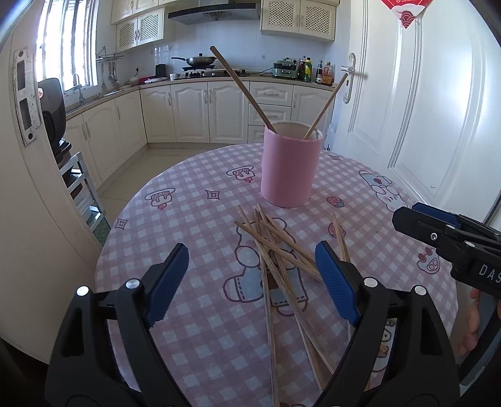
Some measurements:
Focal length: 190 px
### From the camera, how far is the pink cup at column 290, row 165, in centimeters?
24.1 centimeters

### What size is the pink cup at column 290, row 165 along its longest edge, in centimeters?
13.2 centimeters

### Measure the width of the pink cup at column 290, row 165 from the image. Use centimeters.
7.8 centimeters

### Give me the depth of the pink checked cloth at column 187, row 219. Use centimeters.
25.5 centimeters

